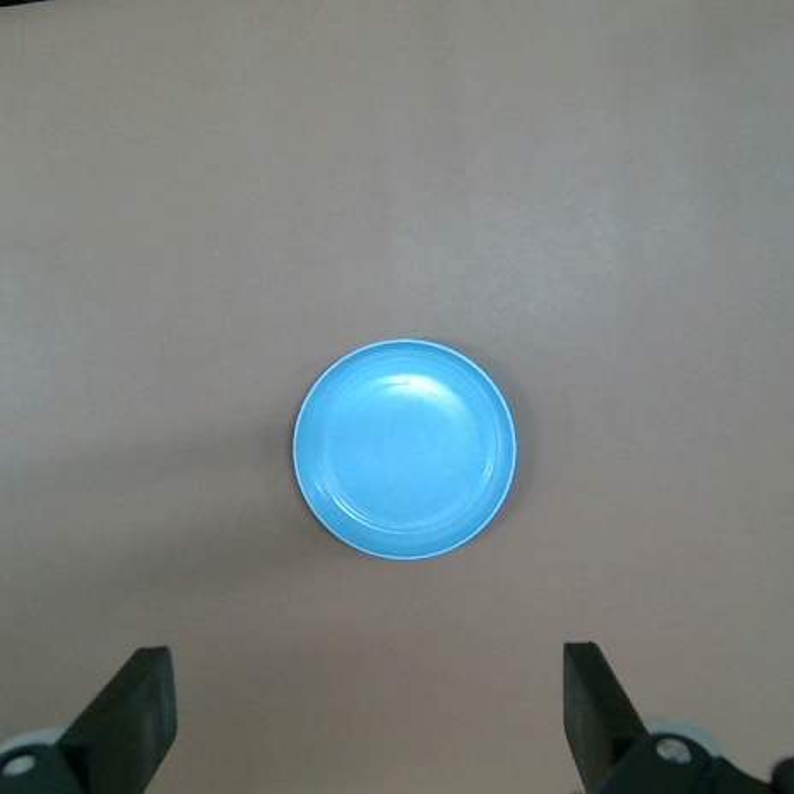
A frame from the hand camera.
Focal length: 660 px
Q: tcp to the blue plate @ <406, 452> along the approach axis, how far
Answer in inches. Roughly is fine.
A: Roughly 18 in.
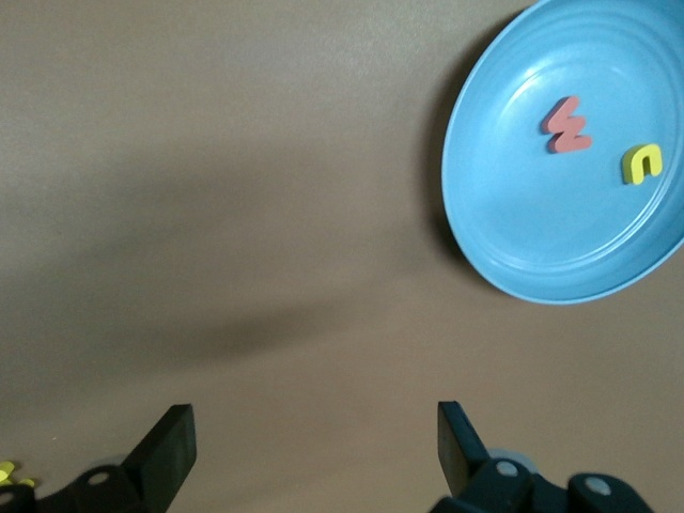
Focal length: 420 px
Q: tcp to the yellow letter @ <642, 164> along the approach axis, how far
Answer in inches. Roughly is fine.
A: Roughly 5 in.
